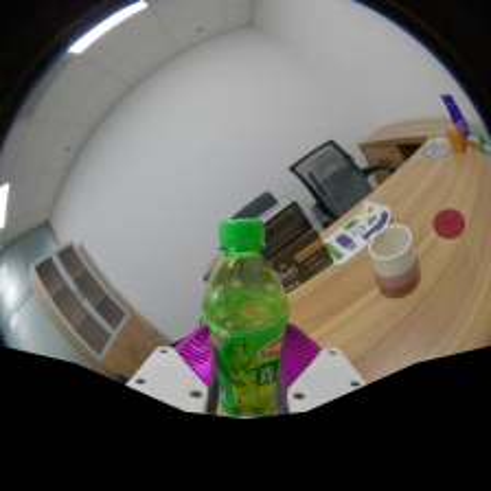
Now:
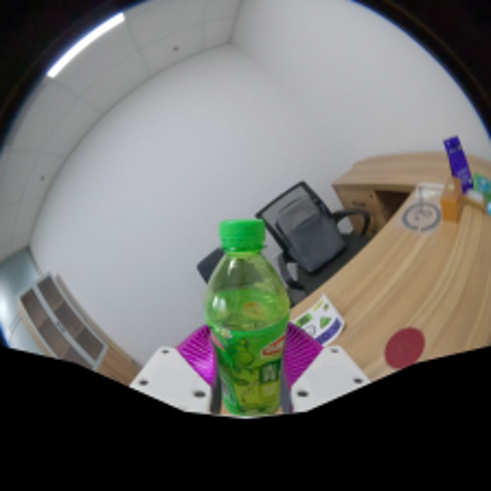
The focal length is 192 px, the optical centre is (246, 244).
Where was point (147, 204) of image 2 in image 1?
[180, 164]
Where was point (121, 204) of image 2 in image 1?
[153, 166]
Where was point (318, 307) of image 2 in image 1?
[363, 212]
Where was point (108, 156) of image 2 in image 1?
[139, 123]
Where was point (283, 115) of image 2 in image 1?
[308, 86]
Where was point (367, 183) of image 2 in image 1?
[389, 138]
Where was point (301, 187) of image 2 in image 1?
[330, 145]
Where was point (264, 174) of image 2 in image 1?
[293, 136]
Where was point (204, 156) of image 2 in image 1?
[236, 119]
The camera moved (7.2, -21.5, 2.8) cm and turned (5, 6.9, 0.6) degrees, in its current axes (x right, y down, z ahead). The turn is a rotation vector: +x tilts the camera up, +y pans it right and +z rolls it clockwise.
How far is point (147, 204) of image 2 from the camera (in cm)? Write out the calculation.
Same point in image 1: (180, 164)
Lens distortion: too large to triangulate
Depth by eye ≈ 140.3 cm
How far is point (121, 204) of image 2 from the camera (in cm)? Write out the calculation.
Same point in image 1: (153, 166)
Lens distortion: too large to triangulate
Depth by eye ≈ 136.0 cm
